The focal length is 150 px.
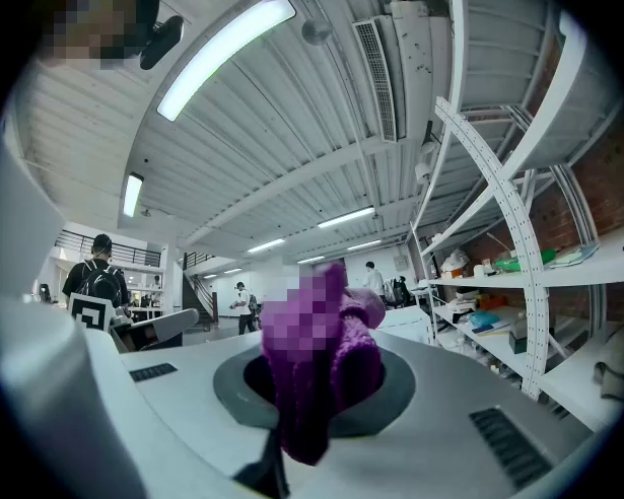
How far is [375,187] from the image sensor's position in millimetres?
2774

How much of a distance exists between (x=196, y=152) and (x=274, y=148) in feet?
3.431

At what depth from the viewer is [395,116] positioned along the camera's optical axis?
3.710 feet

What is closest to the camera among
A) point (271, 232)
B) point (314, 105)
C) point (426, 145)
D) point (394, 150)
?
point (426, 145)

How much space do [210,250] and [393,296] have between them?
589.7 cm

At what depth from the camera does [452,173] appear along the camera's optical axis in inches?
36.36

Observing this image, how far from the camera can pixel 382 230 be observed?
521.9 centimetres

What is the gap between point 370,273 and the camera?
146.02 inches

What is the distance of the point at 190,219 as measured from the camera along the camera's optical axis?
115.40 inches

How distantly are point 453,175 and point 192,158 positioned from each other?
2.966 metres

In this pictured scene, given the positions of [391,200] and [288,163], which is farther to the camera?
[391,200]

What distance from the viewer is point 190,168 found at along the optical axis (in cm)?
173.2

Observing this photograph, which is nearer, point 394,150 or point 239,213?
point 394,150

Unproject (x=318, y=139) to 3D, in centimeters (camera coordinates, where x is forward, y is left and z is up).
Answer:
(170.6, -6.9, 141.1)

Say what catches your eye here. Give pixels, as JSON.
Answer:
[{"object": "cloth", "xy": [325, 377]}]

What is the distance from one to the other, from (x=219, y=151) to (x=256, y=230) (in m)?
2.508

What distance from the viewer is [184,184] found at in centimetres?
196.8

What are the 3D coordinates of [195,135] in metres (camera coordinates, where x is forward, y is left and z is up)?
(1.296, 1.384, 1.333)
